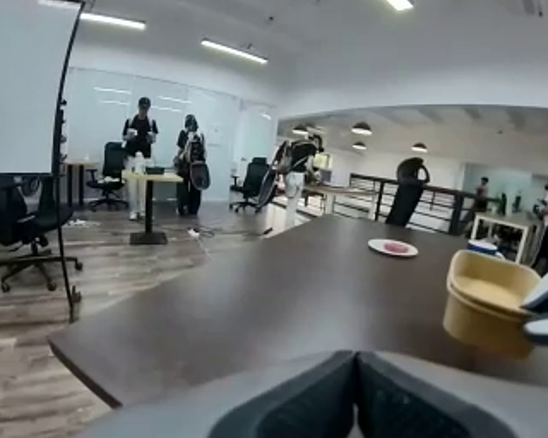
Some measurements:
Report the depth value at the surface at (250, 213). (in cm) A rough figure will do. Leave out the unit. 535
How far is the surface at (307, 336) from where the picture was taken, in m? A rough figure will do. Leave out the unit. 0.32
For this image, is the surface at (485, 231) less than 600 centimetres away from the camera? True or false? True
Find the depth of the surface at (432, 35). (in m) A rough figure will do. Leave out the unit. 2.94
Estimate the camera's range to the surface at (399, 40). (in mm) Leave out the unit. 3432
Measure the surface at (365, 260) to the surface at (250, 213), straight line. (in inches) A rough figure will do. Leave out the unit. 188
